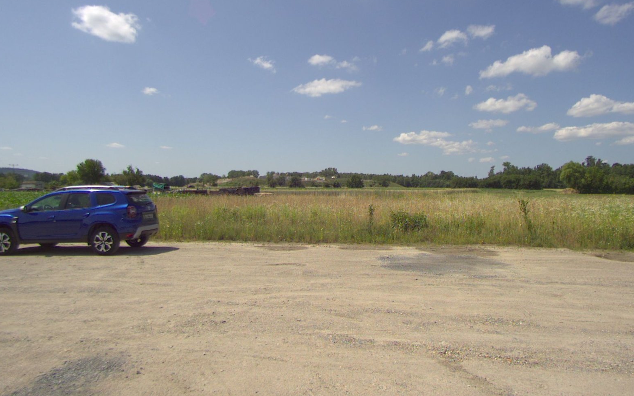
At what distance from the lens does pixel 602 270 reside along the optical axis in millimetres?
8117

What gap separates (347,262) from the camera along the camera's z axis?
8669 millimetres

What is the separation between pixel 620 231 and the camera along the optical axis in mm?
11662

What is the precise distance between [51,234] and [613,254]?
14184 millimetres

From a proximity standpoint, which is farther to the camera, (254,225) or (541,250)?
(254,225)

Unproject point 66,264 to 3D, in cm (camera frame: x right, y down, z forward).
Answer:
(-493, 126, 783)

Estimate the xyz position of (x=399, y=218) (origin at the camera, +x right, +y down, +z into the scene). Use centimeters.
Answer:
(275, 66, 1349)

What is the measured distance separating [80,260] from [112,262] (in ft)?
3.11

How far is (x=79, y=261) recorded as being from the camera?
829 cm

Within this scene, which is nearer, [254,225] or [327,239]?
[327,239]

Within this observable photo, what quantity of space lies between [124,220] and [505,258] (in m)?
9.26

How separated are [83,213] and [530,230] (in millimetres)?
12615

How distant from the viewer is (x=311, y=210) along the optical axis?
49.1ft

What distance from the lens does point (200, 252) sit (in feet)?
31.2

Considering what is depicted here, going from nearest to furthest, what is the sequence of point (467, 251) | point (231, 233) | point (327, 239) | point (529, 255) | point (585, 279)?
point (585, 279)
point (529, 255)
point (467, 251)
point (327, 239)
point (231, 233)

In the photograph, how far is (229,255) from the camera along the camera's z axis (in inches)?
364

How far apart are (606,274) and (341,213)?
7.63 m

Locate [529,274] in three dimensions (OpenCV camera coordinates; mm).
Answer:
(4026, 1407, 7692)

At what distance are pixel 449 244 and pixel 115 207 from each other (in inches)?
357

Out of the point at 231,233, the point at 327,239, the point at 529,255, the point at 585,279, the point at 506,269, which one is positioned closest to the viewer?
the point at 585,279

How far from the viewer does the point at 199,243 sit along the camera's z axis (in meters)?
11.3

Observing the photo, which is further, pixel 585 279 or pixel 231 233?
pixel 231 233

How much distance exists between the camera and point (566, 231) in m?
12.0
